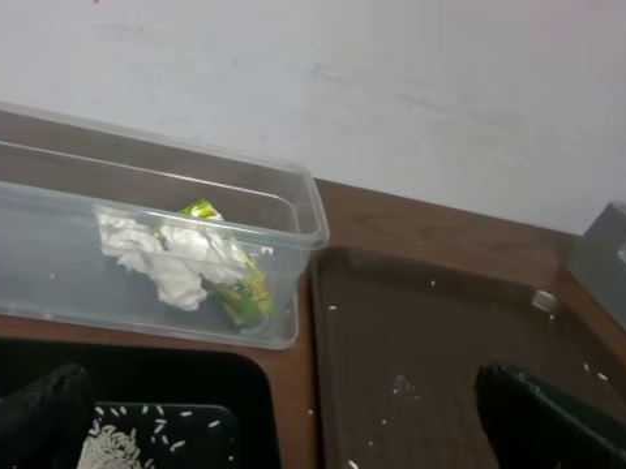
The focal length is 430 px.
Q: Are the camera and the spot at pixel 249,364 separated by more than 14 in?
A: no
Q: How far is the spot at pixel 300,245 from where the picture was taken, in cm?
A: 26.8 cm
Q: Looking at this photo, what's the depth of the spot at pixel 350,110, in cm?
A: 56.8 cm
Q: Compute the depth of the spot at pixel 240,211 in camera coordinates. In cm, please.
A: 38.2 cm
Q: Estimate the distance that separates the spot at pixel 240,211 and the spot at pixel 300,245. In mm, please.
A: 131 mm
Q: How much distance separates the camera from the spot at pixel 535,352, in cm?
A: 41.3 cm
